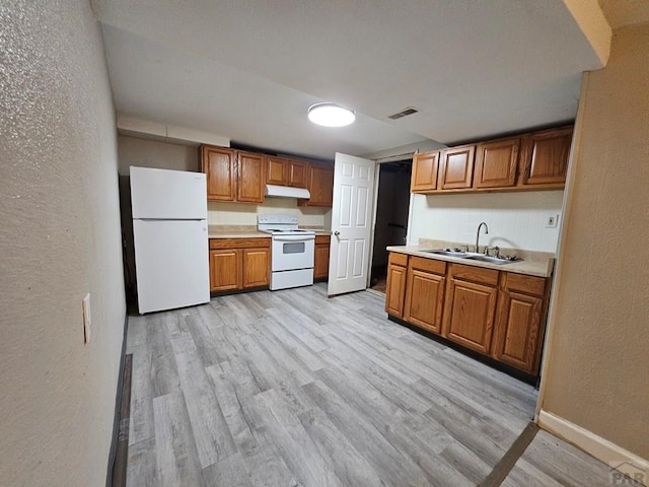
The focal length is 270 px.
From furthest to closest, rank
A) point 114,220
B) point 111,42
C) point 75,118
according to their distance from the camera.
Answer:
point 114,220, point 111,42, point 75,118

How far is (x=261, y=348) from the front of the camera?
2367 millimetres

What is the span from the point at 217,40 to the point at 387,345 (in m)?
2.56

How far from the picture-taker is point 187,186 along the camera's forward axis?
120 inches

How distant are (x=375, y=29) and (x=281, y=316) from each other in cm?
270

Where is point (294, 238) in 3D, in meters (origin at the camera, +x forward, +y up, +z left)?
(4.05, 0.07, 0.45)

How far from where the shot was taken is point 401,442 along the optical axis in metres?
1.48

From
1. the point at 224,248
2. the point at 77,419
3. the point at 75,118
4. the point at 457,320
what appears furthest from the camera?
the point at 224,248

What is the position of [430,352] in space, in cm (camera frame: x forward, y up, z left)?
(245, -99, -96)

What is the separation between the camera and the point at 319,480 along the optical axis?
1255mm

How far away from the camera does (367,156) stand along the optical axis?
4.28m

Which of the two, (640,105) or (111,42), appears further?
(111,42)

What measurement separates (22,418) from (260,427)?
1408 millimetres

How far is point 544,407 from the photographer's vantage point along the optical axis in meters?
1.65

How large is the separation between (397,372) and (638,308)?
1432 millimetres

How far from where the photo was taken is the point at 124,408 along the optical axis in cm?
163

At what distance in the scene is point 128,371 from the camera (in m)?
1.97

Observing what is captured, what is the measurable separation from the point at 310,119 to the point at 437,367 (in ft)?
8.02

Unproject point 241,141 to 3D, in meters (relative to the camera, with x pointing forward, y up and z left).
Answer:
(3.74, 1.41, 1.15)

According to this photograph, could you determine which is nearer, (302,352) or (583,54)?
(583,54)

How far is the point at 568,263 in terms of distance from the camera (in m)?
1.55

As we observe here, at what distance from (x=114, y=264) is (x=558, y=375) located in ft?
9.35

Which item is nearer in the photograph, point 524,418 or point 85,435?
point 85,435
